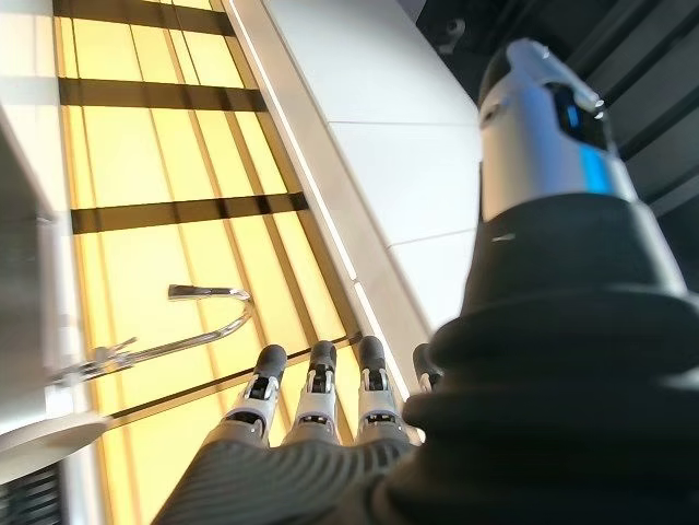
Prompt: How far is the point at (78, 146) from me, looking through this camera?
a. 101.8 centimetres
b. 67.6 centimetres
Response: a.

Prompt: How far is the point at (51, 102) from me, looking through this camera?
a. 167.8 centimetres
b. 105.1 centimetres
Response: b.

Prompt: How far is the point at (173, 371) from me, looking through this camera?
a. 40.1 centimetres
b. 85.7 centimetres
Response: b.

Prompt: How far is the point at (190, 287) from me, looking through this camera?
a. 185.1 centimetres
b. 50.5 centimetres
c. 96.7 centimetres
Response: c.

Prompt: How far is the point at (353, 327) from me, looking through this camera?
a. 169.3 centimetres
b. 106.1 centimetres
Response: b.

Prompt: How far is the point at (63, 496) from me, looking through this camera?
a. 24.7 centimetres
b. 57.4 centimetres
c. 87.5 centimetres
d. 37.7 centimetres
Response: b.

